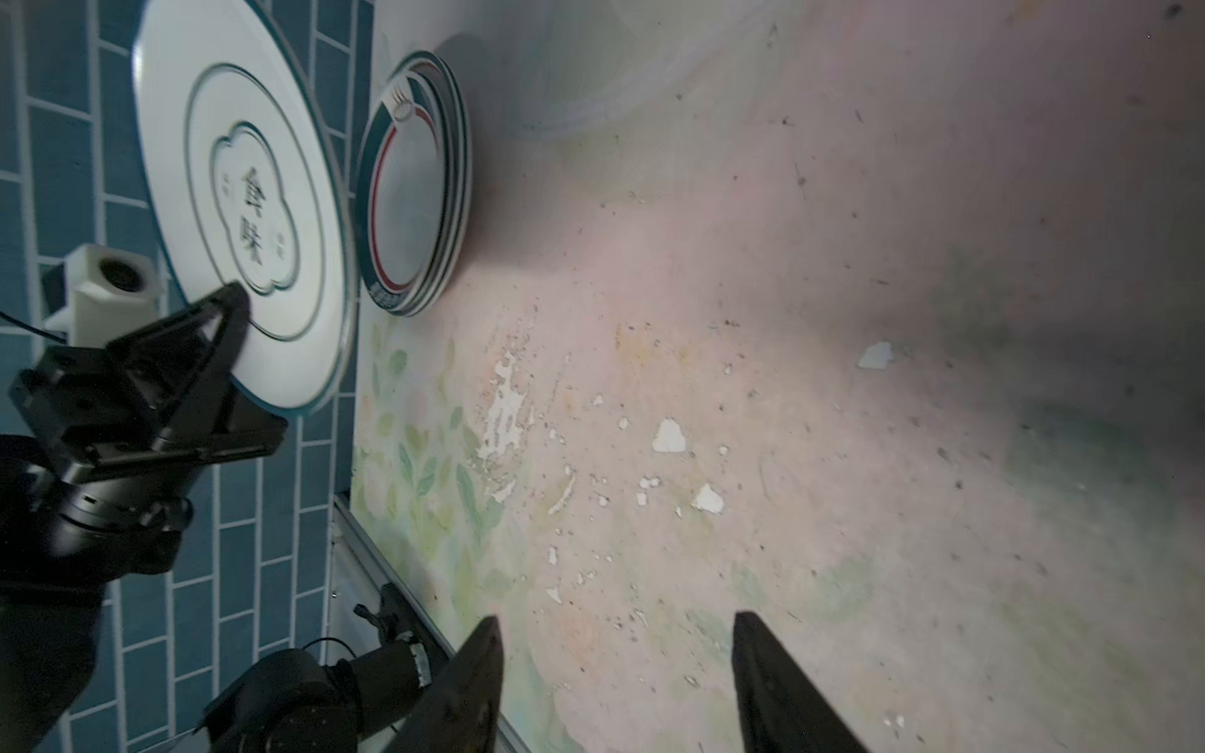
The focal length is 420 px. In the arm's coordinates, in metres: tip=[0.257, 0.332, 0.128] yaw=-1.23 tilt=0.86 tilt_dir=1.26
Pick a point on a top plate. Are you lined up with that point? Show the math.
Top plate: pixel (245, 186)
Going straight down, the gripper lands at: (795, 522)
Error right in the image ≈ -0.204 m
Error up in the image ≈ 0.143 m
Image right, in the arm's axes = (cos(yaw), sin(yaw)) = (cos(-1.23), sin(-1.23)) = (0.334, -0.942)
Image up, in the arm's axes = (-sin(yaw), cos(yaw)) = (0.942, 0.334)
Move = error right × image right + error up × image up = -0.204 × (0.334, -0.942) + 0.143 × (0.942, 0.334) = (0.067, 0.240) m
Goal = tip + move = (0.257, 0.332) + (0.067, 0.240) = (0.324, 0.572) m
Length of the move = √(0.067² + 0.240²) = 0.249 m
Lined up (within 0.02 m)? 0.249 ≥ 0.02, so no
